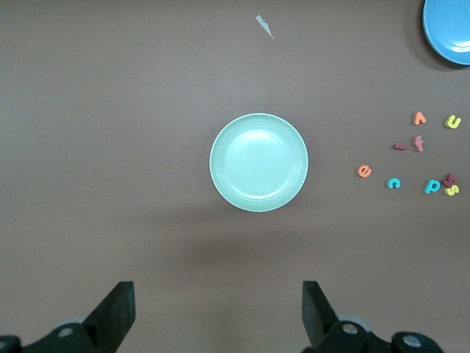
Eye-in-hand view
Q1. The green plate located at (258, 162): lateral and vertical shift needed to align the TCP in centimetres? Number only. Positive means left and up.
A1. -5.4, +6.1

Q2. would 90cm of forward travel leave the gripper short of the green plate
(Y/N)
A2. N

